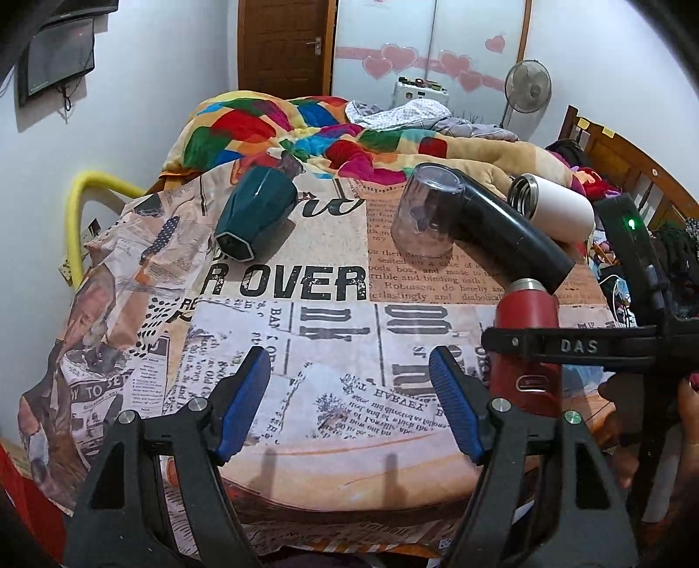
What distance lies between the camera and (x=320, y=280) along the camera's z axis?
257 mm

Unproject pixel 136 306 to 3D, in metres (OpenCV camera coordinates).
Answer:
(-0.315, 0.037, 0.301)

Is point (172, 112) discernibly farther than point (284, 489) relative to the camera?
Yes

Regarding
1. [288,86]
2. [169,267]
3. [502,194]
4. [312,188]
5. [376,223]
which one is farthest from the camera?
[288,86]

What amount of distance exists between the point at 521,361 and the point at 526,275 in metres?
0.13

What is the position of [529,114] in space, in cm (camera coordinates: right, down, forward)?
(140.8, -130.9, 144.7)

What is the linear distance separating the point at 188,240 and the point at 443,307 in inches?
18.14

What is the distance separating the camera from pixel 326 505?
13.1cm

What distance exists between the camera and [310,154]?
2.243 ft

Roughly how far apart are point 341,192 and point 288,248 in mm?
270

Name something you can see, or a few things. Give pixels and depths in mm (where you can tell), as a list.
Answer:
- fan [527, 88]: 1115 mm
- multicoloured blanket [280, 127]: 662 mm
- red cup [527, 312]: 177 mm
- wooden door [284, 44]
- yellow padded rail [74, 219]
- cloth [306, 437]: 164 mm

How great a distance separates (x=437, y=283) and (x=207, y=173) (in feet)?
1.83

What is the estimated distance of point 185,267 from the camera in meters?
0.40

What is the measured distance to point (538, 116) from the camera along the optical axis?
1352mm

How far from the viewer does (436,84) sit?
57.20 inches

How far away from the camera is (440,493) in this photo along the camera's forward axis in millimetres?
137

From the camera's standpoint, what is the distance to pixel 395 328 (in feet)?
0.74

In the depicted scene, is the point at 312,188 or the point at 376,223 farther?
the point at 312,188
